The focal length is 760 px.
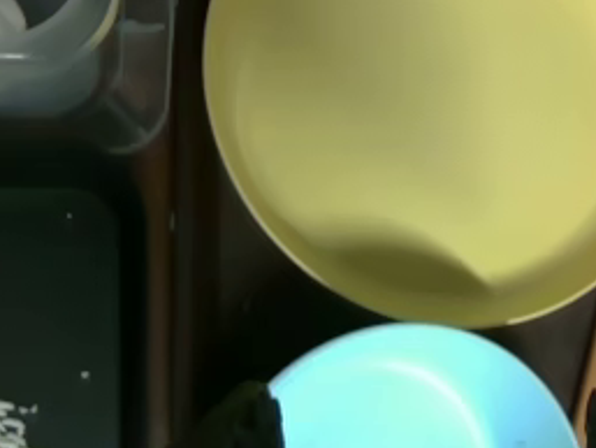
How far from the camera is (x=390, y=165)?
0.278 meters

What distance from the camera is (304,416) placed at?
0.266m

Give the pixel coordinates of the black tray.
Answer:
(63,270)

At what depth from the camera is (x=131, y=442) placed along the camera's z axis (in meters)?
0.259

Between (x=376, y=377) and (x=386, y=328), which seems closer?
(x=386, y=328)

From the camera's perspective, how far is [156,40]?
0.263 meters

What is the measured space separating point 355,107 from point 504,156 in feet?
0.201

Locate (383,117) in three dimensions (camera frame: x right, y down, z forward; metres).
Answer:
(0.032, -0.040, 0.279)

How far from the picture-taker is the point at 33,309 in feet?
0.847

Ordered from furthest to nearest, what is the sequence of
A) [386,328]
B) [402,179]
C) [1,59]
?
[402,179] → [386,328] → [1,59]

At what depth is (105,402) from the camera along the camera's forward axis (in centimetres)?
26.0

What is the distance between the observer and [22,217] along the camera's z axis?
259mm

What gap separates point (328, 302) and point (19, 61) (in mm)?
138

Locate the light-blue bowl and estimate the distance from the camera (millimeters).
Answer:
(413, 418), 271 millimeters

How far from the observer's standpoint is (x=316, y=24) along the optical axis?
276 mm

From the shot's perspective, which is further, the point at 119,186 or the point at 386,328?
the point at 119,186

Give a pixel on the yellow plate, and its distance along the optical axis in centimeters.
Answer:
(437, 73), 28.3 centimeters

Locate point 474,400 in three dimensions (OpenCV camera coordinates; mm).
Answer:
(63, 62, 266)

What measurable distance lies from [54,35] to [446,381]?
173 millimetres

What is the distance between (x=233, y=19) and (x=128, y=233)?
0.262ft
